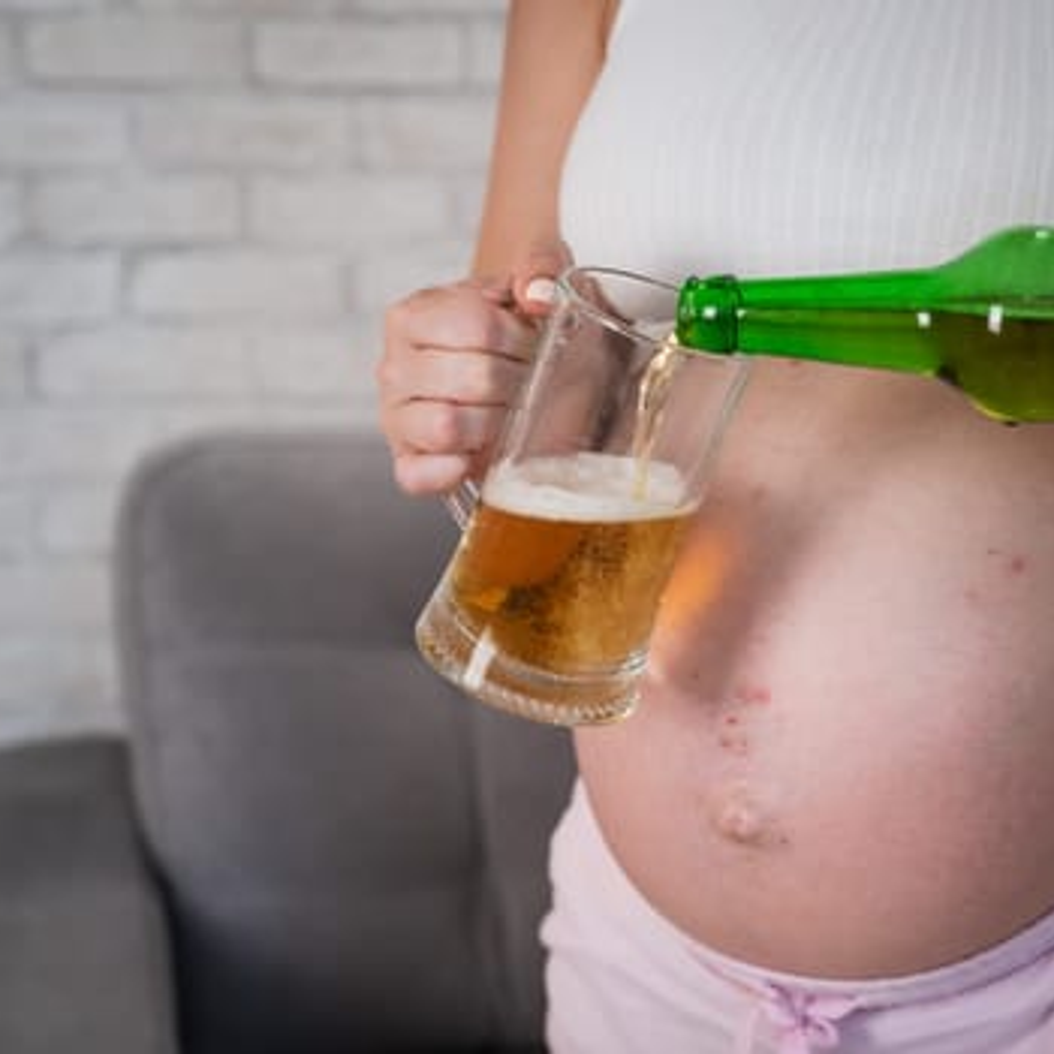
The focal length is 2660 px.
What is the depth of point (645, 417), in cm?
85.1
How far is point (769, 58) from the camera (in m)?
1.004
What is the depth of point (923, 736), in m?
0.947
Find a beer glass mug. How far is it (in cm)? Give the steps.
Position in the image: (579, 510)
Opposite edges: (513, 709), (657, 287)
Size in pixels = √((657 - 513)² + (709 - 287)²) = 446 px
Physical size ≈ 14.3 cm
Distance = focal length · physical size / size in pixels = 2660 · 14.3 / 446 = 85.3 cm
